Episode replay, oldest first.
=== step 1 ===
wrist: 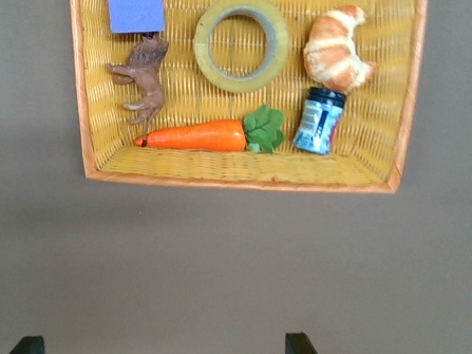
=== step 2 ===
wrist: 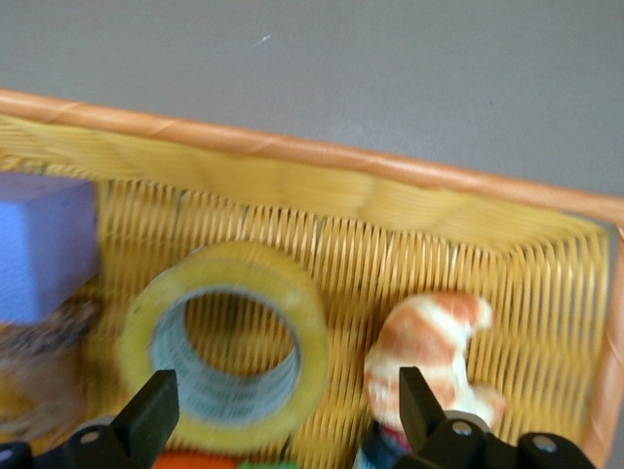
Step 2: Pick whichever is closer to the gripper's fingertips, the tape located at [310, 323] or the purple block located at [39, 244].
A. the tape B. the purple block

A

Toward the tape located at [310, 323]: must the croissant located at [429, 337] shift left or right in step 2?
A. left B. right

A

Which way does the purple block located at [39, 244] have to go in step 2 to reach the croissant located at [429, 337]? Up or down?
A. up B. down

B

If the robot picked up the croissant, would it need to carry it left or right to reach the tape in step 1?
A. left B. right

A

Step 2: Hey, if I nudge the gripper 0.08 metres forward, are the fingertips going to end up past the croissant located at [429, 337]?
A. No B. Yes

B

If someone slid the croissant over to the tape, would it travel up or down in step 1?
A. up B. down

A

